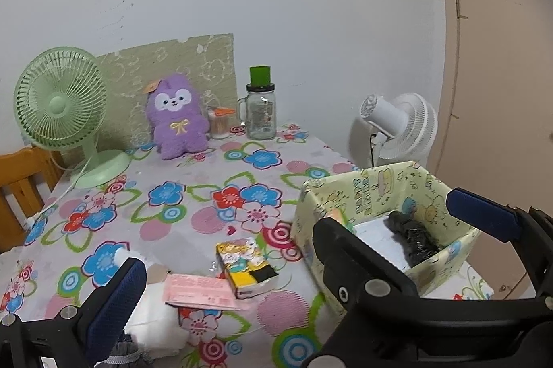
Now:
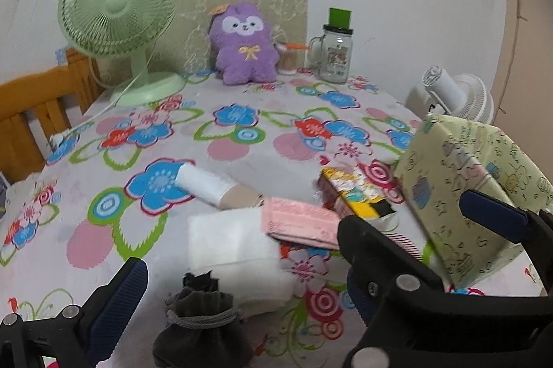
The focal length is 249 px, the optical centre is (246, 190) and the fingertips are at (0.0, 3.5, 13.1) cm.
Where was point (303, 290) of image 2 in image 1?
[197, 341]
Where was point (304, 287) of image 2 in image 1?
[198, 338]
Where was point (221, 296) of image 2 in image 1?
[127, 345]
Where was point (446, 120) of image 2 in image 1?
[329, 181]
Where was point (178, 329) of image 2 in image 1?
[104, 364]
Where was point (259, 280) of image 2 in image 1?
[158, 335]
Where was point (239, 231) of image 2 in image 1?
[149, 301]
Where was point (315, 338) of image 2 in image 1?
out of view
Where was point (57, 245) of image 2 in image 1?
[39, 312]
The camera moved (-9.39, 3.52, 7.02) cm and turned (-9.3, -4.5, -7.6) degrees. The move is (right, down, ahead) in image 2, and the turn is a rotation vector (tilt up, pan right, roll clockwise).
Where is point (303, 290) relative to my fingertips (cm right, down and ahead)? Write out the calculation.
Match in image 1: (197, 341)
Lens distortion: too large to triangulate
Depth ~ 17.5 cm
Right of the camera ~ 4.4 cm
Down from the camera ~ 7.7 cm
From the fingertips = (right, down, depth) - fingertips = (4.4, 7.7, 17.5) - (0.0, 3.5, 13.1) = (4.4, 4.2, 4.4) cm
Between the fingers? no
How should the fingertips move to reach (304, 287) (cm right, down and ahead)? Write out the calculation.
Match in image 1: (198, 338)
Lens distortion: too large to triangulate
Depth ~ 17.8 cm
Right of the camera ~ 4.5 cm
Down from the camera ~ 7.5 cm
From the fingertips = (right, down, depth) - fingertips = (4.5, 7.5, 17.8) - (0.0, 3.5, 13.1) = (4.5, 4.0, 4.7) cm
Between the fingers? no
